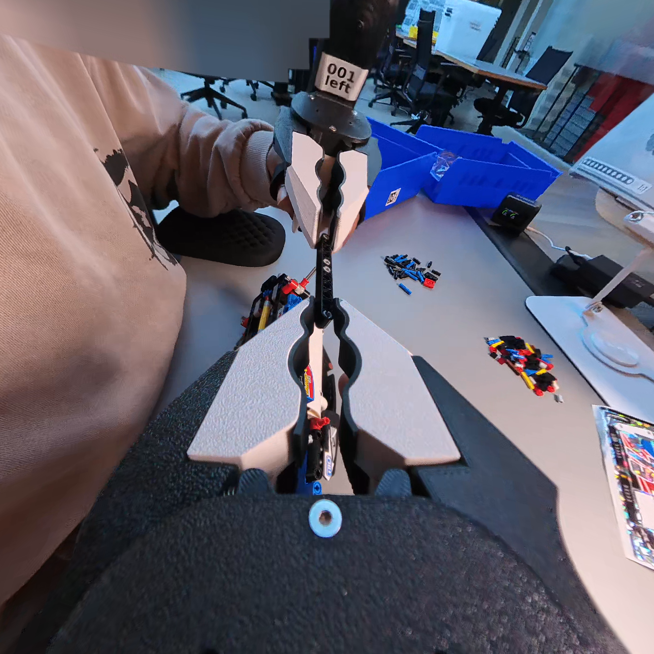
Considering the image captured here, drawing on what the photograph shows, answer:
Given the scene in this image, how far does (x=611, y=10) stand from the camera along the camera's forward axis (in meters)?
3.39

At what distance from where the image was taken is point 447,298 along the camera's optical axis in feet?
1.41

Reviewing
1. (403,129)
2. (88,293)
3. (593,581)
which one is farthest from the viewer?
(403,129)

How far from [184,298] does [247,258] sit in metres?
0.11

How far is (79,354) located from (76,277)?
54mm

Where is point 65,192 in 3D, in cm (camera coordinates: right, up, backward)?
(-18.4, 9.5, -19.3)

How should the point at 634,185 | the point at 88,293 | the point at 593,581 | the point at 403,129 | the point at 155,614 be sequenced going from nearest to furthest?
the point at 155,614
the point at 88,293
the point at 593,581
the point at 634,185
the point at 403,129

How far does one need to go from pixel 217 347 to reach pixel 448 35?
15.761 feet

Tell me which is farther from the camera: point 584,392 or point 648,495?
point 584,392

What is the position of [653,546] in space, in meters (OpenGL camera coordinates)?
(0.293, -0.197, -0.246)

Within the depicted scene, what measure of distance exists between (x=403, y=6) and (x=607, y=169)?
222.50 inches

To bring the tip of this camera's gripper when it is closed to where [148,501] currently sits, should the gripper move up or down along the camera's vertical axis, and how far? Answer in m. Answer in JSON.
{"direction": "down", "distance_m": 0.050}

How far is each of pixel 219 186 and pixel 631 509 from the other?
22.56 inches

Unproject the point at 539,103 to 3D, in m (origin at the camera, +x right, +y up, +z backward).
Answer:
(3.445, 3.622, -4.444)

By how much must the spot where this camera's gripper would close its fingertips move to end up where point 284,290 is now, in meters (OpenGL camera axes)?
(-0.041, 0.022, -0.115)

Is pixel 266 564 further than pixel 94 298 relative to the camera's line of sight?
No

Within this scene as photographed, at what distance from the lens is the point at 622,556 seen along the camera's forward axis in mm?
240

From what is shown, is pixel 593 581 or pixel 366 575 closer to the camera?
pixel 366 575

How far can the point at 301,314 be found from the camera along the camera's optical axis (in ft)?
0.38

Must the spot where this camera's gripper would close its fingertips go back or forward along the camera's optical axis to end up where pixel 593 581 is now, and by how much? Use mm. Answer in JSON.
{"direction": "forward", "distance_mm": 72}

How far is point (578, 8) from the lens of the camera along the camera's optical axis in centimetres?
369.8

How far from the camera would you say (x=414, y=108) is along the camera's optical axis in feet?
9.67

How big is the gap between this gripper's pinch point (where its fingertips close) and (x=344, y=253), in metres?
0.33

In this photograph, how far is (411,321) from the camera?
1.265 feet

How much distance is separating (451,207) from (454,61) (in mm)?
3289

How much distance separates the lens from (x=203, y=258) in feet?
1.30

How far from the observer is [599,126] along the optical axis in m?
3.66
